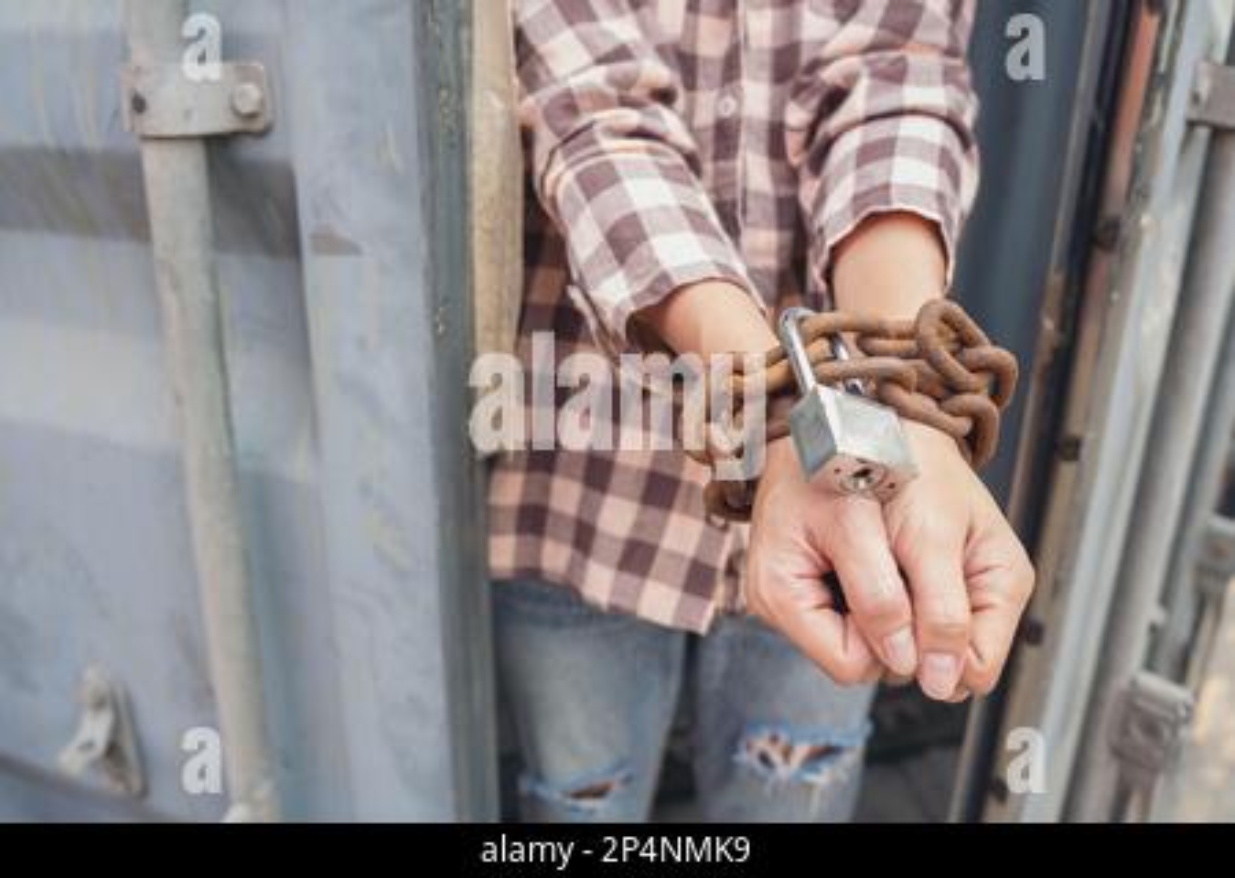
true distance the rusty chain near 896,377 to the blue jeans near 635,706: 54 cm
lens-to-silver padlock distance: 67 cm
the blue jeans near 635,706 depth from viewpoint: 119 cm
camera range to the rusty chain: 72 cm
